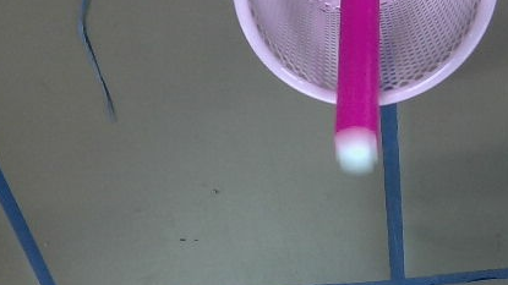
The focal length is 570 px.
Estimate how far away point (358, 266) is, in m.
0.388
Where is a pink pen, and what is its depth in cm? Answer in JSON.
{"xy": [356, 125], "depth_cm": 18.1}
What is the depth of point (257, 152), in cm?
34.0
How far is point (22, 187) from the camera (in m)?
0.349
